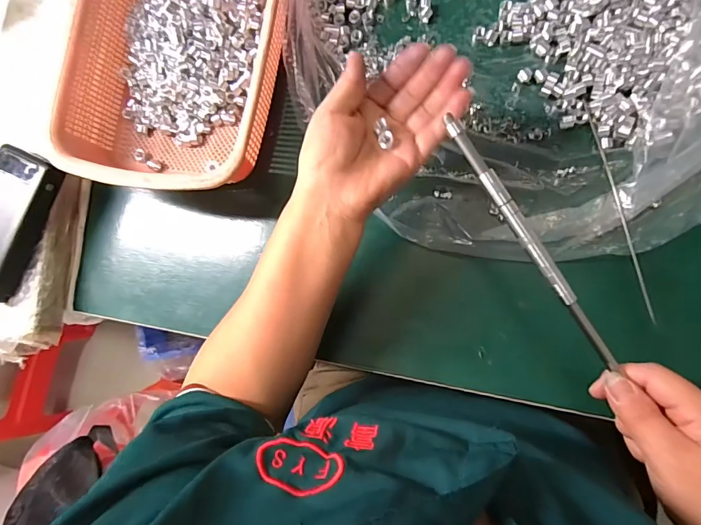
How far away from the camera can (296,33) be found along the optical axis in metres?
0.408

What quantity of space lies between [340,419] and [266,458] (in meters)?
0.050

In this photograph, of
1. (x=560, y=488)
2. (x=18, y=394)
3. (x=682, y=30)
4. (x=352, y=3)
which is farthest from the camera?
(x=18, y=394)

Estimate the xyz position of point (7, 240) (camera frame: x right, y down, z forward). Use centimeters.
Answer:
(-34.4, -2.2, 41.4)

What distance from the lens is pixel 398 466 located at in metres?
0.218

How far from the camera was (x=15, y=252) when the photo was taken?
422mm

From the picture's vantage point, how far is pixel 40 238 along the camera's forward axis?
436 mm

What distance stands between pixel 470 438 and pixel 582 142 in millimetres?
282

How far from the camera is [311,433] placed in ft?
0.791

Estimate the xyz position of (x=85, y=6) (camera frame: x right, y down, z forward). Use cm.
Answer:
(-26.8, -25.9, 41.8)

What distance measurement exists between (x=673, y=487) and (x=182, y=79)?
52.8cm

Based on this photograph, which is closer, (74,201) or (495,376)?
(495,376)

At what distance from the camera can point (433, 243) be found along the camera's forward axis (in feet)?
1.271

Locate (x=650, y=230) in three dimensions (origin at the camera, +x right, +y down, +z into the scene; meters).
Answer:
(0.251, -0.027, 0.345)

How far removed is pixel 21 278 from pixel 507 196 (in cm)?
47.8

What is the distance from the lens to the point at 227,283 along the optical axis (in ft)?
1.435

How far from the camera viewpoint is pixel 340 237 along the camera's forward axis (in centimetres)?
30.9

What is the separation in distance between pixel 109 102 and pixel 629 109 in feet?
1.696

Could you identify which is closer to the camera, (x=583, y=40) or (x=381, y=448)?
(x=381, y=448)

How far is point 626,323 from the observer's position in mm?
347

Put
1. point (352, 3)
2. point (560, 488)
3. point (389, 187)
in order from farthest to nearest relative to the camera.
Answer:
1. point (352, 3)
2. point (389, 187)
3. point (560, 488)
